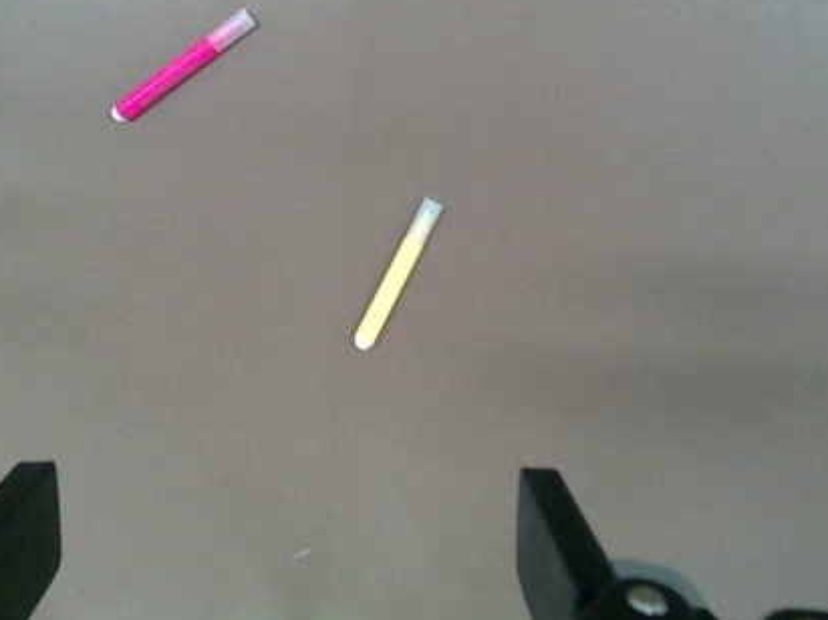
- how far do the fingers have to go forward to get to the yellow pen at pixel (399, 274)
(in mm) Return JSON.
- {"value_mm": 442}
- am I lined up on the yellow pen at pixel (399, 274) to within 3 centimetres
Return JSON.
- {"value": false}
